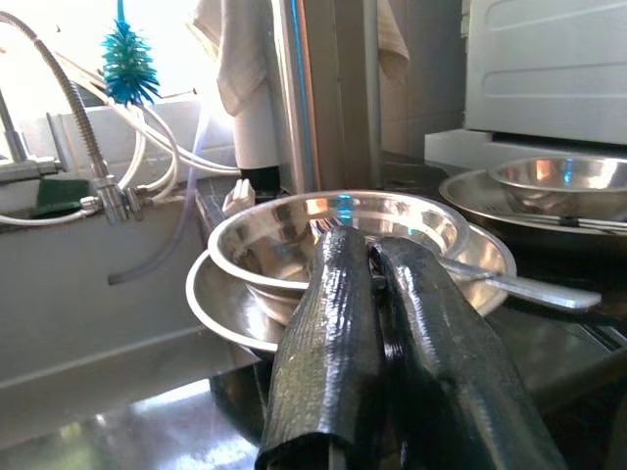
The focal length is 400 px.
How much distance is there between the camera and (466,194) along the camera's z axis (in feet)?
1.237

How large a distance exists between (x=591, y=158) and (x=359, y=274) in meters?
0.378

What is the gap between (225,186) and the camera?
0.544 m

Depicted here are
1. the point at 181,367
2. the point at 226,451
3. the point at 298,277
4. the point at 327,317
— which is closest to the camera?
the point at 327,317

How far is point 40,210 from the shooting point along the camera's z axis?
1.672ft

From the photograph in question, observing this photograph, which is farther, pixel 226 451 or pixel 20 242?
pixel 20 242

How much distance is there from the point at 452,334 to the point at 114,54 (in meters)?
0.477

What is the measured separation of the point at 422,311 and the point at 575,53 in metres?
0.515

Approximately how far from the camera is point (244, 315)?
0.725 feet

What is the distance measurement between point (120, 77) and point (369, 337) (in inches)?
17.91

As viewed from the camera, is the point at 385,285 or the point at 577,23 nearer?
the point at 385,285

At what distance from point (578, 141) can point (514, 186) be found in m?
0.238

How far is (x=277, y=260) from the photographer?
0.872 feet

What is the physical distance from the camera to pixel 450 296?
68 millimetres

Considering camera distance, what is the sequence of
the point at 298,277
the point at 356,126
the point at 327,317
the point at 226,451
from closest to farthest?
1. the point at 327,317
2. the point at 226,451
3. the point at 298,277
4. the point at 356,126

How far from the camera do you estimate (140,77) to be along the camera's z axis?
428 millimetres

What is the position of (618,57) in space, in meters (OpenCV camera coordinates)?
(0.316, -0.178, 0.402)

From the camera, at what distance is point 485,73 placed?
55.7cm

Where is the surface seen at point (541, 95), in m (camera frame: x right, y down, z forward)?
(0.287, -0.168, 0.488)

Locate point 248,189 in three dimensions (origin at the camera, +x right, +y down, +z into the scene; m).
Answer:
(-0.077, -0.046, 0.457)

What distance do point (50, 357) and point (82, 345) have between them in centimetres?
4.5

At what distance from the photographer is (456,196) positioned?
0.368 m

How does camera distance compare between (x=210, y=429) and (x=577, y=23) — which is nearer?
(x=210, y=429)
